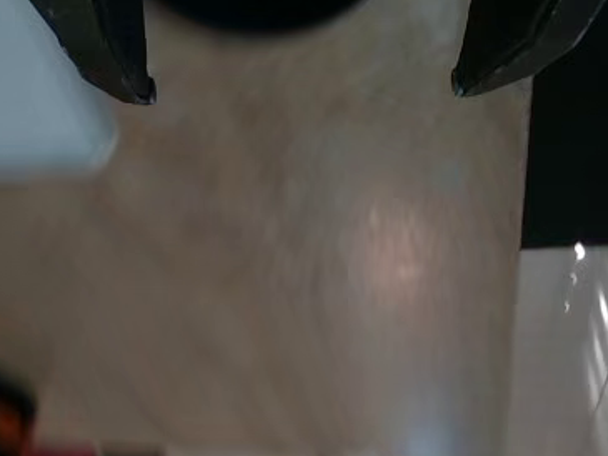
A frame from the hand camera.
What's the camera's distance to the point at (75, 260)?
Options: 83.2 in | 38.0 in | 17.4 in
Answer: 17.4 in
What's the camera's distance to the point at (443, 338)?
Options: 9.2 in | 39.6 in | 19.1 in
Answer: 19.1 in
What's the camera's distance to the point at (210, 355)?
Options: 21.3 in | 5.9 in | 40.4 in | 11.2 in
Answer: 21.3 in
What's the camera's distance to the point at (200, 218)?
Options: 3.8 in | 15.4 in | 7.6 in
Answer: 15.4 in
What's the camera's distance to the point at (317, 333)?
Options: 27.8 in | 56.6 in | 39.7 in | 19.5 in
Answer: 19.5 in
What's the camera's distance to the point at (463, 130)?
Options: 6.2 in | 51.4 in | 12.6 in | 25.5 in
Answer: 12.6 in
